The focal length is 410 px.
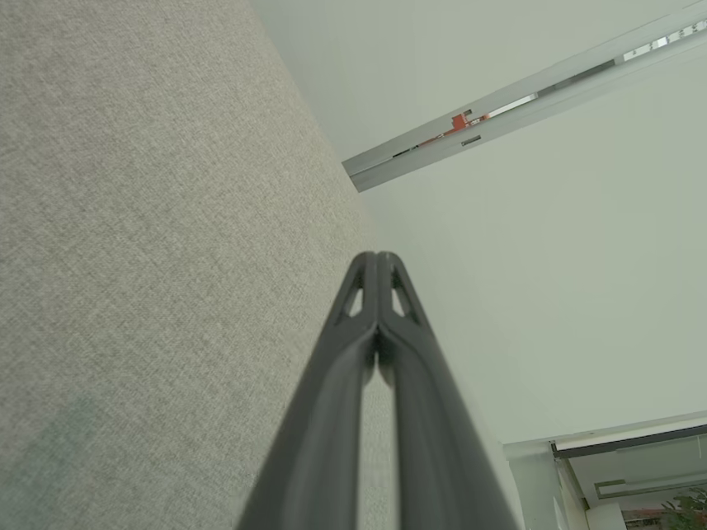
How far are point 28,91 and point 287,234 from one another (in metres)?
0.155

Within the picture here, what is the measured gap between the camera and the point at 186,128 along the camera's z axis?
0.719ft

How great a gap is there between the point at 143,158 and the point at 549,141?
676mm

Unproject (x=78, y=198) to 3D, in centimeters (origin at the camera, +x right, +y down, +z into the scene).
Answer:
(-10.8, -2.6, 15.8)

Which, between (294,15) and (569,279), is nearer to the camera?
(294,15)

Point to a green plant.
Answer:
[703,516]

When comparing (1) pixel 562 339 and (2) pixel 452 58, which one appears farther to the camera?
(1) pixel 562 339

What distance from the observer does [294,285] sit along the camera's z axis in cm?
26.3

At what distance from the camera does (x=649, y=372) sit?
3.183 feet

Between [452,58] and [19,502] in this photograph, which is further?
[452,58]

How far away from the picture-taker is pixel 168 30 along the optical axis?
0.232 metres

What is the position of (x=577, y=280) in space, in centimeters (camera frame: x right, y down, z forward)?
(47.3, 3.3, 84.0)

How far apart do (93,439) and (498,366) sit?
40.15 inches

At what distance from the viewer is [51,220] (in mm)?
147

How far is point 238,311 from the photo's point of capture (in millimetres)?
214

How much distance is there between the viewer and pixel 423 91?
65.9 centimetres

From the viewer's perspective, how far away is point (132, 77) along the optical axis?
0.197m

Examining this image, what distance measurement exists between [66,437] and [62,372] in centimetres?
2.1
